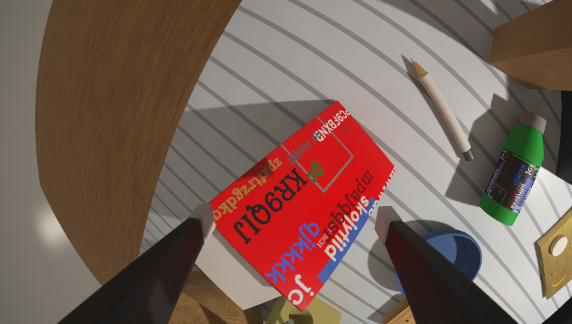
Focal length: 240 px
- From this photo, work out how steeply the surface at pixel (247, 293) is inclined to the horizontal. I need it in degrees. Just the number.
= 0
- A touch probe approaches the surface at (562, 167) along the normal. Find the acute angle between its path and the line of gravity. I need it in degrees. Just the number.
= 90
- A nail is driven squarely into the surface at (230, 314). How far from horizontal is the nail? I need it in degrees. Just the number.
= 7
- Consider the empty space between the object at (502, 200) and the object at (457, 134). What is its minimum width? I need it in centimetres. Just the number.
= 2.8
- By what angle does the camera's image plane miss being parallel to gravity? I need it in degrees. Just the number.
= 65
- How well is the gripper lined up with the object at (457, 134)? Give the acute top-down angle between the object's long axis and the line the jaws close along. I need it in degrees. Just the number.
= 51
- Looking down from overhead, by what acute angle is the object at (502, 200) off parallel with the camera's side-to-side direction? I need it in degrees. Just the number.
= 76
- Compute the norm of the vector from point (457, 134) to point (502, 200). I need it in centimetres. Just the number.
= 7.9
